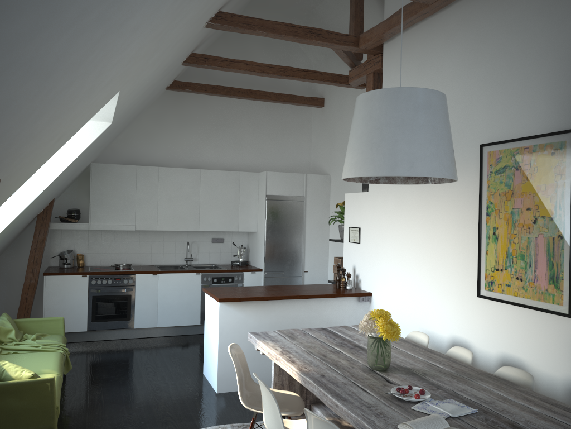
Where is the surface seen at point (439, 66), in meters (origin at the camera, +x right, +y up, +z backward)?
(1.36, 1.30, -4.35)

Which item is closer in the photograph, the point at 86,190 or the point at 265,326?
the point at 265,326

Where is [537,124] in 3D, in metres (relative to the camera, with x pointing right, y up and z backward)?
(1.72, 0.62, -3.38)

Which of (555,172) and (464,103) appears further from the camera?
(464,103)

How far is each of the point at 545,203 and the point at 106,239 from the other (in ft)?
19.3

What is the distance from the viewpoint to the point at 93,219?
6.71m

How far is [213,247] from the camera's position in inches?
307

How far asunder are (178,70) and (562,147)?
478cm

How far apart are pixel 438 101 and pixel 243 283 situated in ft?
16.1

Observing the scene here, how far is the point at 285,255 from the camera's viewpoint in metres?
7.40

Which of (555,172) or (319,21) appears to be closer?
(555,172)

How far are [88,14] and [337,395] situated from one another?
209 cm

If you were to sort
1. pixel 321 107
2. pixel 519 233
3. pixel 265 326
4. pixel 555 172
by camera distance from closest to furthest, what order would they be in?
1. pixel 555 172
2. pixel 519 233
3. pixel 265 326
4. pixel 321 107

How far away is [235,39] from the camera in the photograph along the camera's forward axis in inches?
311

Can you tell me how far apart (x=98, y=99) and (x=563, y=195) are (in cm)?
301

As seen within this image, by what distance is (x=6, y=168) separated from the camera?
2497mm

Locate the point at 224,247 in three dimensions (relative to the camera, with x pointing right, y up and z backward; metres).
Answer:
(-0.97, -0.53, -7.86)

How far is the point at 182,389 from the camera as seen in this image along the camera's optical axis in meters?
4.82

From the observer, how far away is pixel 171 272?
6.82 m

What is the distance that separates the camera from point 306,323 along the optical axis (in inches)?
200

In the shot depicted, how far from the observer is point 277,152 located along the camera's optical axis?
818 centimetres

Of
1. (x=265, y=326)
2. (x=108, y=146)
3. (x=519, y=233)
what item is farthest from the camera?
(x=108, y=146)

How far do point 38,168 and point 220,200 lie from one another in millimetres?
4100
